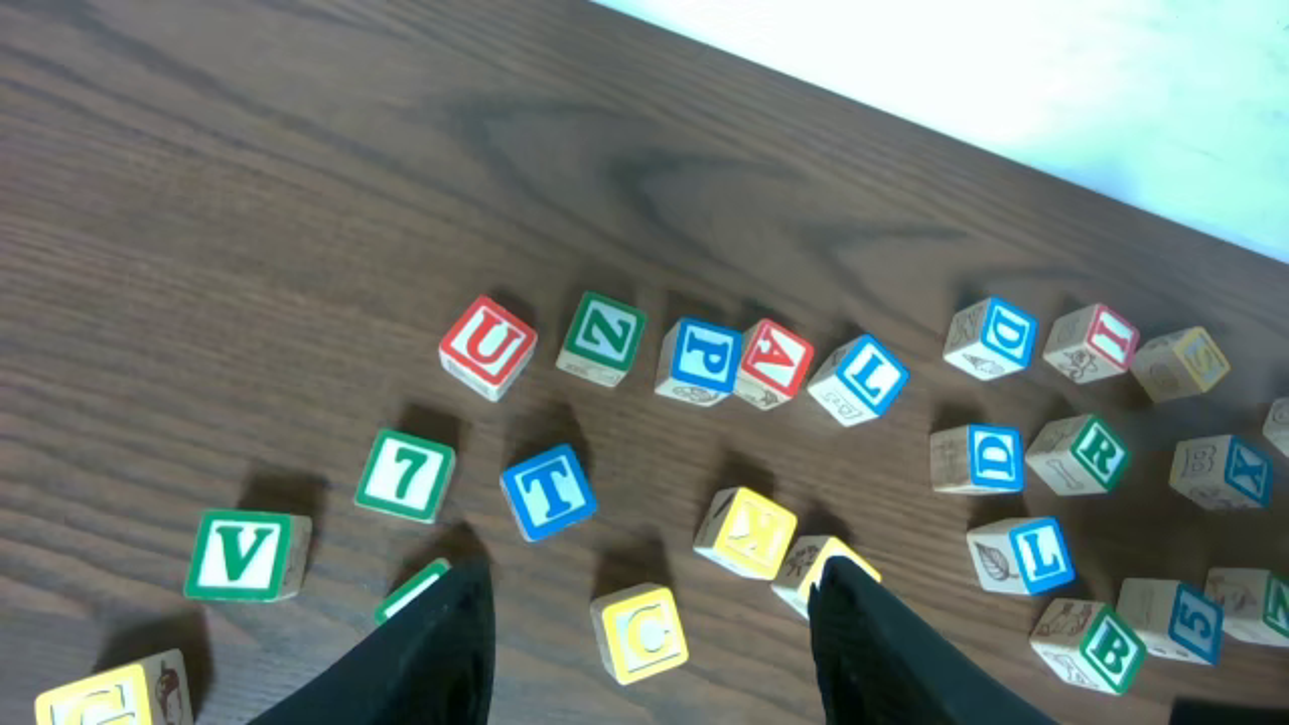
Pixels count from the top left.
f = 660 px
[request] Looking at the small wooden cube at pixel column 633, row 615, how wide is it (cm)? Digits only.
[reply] 3.2
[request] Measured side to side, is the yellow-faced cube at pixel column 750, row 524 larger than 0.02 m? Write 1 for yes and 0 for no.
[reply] 1
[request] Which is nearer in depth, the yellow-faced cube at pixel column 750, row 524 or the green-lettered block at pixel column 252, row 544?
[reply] green-lettered block
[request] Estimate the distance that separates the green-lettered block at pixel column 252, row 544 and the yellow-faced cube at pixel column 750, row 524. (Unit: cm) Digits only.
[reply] 19.0
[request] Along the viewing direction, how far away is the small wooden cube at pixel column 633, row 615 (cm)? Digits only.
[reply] 25.7
